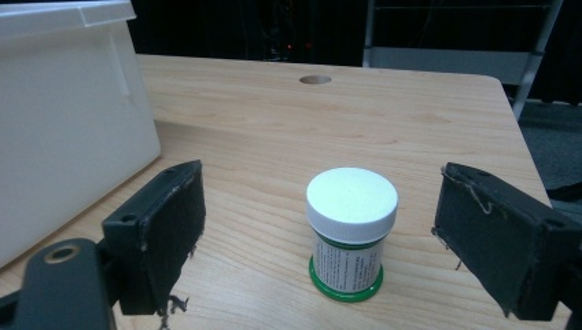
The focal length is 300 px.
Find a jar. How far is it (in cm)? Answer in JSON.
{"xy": [352, 230], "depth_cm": 12.0}
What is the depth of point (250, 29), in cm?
190.4
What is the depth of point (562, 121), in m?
1.580
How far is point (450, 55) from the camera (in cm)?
133.1
